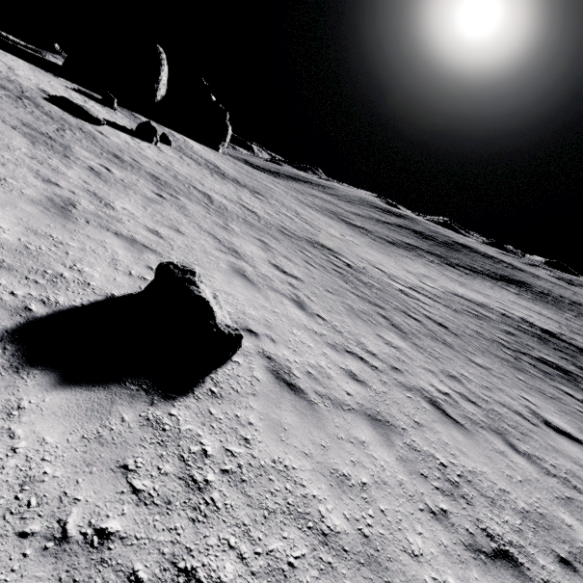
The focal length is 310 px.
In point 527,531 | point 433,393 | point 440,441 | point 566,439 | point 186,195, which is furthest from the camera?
point 186,195

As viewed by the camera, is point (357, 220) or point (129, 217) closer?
point (129, 217)

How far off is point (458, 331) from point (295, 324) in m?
11.4

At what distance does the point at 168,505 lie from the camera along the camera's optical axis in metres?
2.53

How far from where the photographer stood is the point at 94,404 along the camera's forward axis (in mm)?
2984

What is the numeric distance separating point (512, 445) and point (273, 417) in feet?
20.9

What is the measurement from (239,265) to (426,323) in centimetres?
919

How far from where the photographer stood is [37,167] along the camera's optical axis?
747 cm

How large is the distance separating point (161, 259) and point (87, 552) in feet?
17.5

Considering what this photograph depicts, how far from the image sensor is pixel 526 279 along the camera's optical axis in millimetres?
45878

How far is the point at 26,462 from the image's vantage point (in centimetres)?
231

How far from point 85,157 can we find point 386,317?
11984 millimetres

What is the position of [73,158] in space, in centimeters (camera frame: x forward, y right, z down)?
(962, -676, -412)

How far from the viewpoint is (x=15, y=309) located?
3.49 meters

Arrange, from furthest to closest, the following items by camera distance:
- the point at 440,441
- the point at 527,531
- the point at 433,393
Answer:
the point at 433,393
the point at 440,441
the point at 527,531

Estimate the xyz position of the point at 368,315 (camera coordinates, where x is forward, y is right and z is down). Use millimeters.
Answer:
(10881, 2724, 857)

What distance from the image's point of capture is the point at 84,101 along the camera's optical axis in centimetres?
2064

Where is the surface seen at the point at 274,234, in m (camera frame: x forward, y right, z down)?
(15.75, -0.88, -2.88)

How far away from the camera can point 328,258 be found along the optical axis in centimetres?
1693

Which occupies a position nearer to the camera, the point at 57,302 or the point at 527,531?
the point at 57,302

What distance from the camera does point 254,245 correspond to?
11.9 meters

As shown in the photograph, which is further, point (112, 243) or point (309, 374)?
point (112, 243)

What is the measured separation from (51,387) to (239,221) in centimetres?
1231
